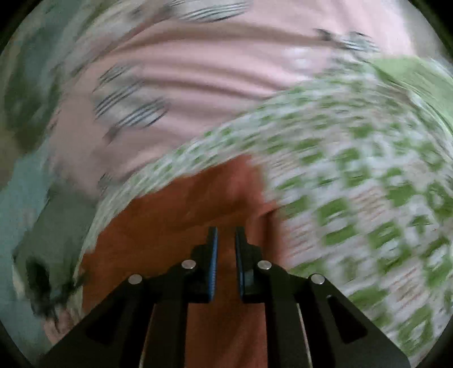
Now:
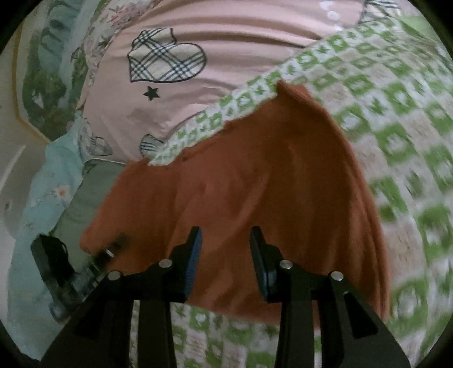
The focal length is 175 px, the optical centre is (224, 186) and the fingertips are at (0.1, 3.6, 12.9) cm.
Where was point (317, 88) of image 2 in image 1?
[263, 153]
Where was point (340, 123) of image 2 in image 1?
[278, 197]
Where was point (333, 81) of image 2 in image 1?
[282, 146]
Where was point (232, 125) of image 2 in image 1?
[181, 180]
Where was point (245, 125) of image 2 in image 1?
[193, 182]
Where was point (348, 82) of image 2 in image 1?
[297, 148]
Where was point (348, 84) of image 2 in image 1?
[298, 149]
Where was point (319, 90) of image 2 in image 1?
[264, 156]
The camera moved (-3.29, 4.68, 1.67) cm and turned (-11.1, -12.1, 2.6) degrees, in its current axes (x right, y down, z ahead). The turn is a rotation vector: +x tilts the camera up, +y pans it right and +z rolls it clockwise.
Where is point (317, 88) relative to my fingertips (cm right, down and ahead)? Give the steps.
In image 1: (263, 153)
Lens distortion: too large to triangulate
Depth ≈ 20.6 cm
Right of the camera ≈ 14.0 cm
Down from the camera ≈ -14.9 cm
From the fingertips = (right, down, depth) - fingertips = (14.0, -14.9, 20.6) - (0.1, 3.6, 12.9) = (13.9, -18.5, 7.7) cm
Between the fingers? no
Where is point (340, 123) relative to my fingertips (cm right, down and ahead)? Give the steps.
In image 1: (278, 197)
Lens distortion: too large to triangulate
Depth ≈ 16.3 cm
Right of the camera ≈ 13.7 cm
Down from the camera ≈ -7.5 cm
From the fingertips = (right, down, depth) - fingertips = (13.7, -7.5, 16.3) - (0.1, 3.6, 12.9) = (13.6, -11.1, 3.4) cm
Between the fingers? no
